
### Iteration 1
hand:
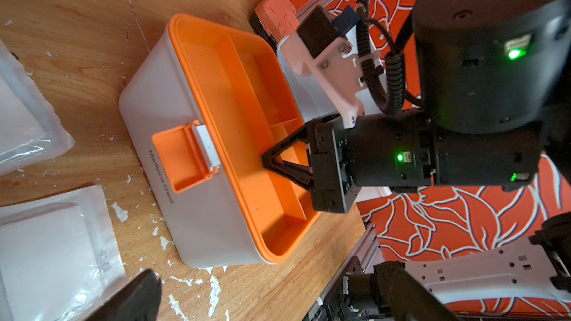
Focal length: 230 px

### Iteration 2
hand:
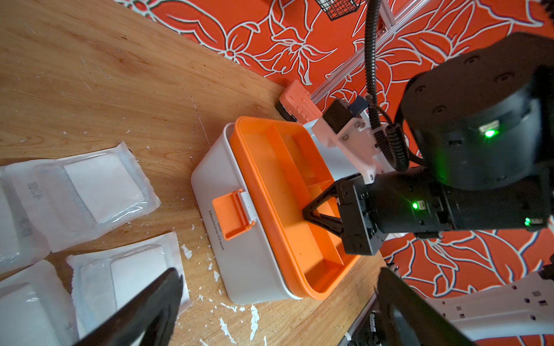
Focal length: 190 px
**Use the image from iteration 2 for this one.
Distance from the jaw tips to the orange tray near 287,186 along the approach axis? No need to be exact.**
The orange tray near 287,186 is 20 centimetres ahead.

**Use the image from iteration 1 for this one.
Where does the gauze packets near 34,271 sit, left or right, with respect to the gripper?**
Confirmed: left.

